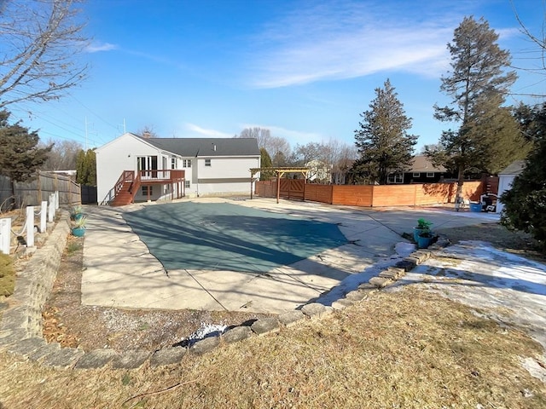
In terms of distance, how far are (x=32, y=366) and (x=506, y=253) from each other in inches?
324

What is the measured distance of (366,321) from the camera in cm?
316

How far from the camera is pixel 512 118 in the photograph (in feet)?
60.4

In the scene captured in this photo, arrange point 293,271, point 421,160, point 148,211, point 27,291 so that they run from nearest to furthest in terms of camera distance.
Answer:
point 27,291
point 293,271
point 148,211
point 421,160

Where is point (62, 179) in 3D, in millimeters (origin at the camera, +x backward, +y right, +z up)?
(-17078, -12960, 1551)

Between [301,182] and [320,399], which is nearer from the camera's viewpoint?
[320,399]

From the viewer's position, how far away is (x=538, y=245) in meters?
6.36

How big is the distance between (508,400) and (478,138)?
21215 mm

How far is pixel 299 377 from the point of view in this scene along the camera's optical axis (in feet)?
7.24

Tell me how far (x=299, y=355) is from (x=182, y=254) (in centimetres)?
520

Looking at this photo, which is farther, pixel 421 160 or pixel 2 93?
pixel 421 160

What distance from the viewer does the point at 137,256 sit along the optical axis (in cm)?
685

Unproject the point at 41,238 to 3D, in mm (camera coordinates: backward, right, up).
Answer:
(-6789, -5675, -826)

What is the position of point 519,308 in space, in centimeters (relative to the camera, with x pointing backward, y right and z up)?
(-351, 313, -132)

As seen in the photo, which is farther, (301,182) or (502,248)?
(301,182)

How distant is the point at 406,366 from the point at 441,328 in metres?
0.96

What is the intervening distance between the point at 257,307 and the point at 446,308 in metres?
2.55

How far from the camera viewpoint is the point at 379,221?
12.6 metres

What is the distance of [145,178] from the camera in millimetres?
22734

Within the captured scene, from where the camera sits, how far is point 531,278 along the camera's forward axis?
464 centimetres

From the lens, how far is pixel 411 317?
128 inches

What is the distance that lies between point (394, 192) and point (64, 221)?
17759 millimetres

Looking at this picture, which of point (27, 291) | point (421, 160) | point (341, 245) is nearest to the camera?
point (27, 291)
